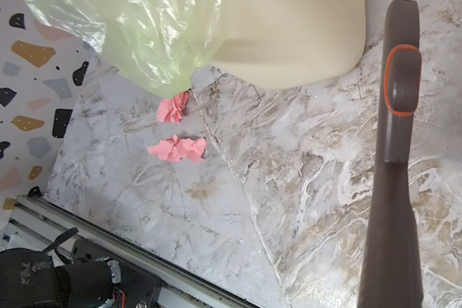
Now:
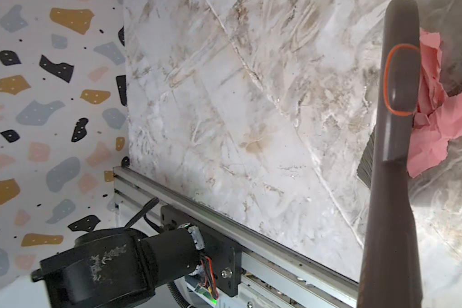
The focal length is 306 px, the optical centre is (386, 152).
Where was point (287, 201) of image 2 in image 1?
[220, 241]
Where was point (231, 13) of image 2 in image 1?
[205, 89]
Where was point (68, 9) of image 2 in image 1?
[32, 44]
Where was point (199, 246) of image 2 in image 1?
[115, 280]
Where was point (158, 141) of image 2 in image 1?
[92, 176]
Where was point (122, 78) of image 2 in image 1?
[64, 112]
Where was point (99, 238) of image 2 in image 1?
[26, 257]
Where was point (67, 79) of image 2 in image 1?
[4, 103]
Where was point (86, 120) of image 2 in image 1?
[8, 144]
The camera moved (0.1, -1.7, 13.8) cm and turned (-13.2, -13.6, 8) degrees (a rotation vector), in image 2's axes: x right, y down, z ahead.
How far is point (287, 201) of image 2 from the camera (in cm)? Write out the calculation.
In image 1: (220, 241)
Lens distortion: small, but non-square pixels can throw off triangulation
Depth by eye ≈ 34.6 cm
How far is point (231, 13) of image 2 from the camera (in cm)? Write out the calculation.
In image 1: (205, 89)
Lens distortion: small, but non-square pixels can throw off triangulation
Depth by eye ≈ 36.8 cm
